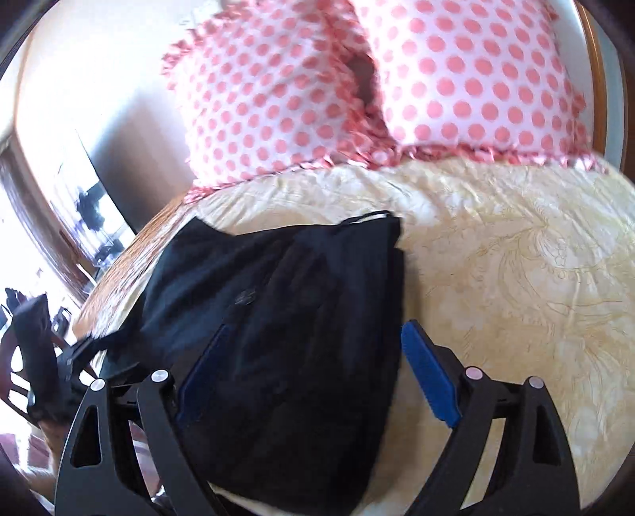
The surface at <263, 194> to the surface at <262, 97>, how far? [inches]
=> 8 inches
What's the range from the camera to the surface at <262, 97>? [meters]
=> 0.38 meters
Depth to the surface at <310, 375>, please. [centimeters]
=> 14 centimeters
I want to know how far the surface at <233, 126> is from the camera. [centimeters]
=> 42 centimeters
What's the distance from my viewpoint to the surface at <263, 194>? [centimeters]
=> 41 centimeters
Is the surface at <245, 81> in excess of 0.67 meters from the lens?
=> nope
